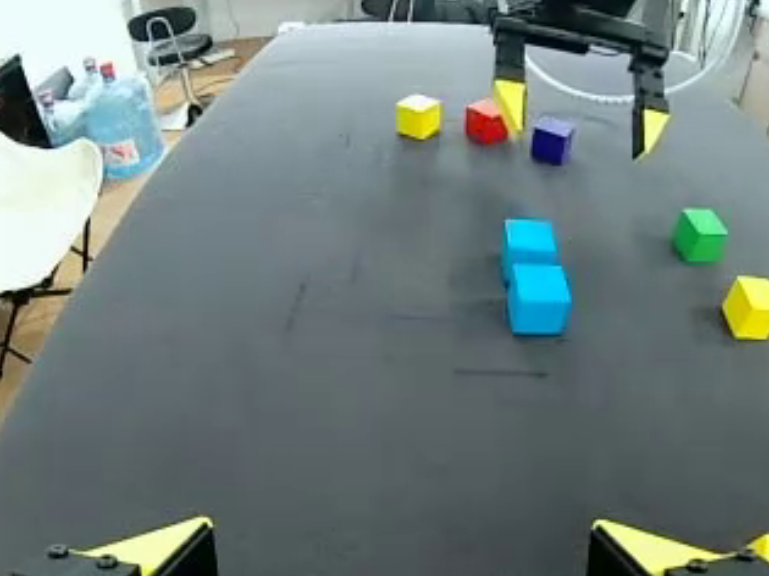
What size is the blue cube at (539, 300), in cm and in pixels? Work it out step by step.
True size ≈ 4.2 cm
Edges: (539, 264), (539, 335)
Size in the image = 335 - 264 = 71 px
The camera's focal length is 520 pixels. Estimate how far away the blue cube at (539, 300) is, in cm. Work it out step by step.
Depth = focal length · true size / size in the image = 520 · 4.2 / 71 = 30.8 cm
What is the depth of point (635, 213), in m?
0.382
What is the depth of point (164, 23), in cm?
164.9
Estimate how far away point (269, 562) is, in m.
0.218
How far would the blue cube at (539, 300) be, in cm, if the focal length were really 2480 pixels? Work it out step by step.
Depth = focal length · true size / size in the image = 2480 · 4.2 / 71 = 146.7 cm
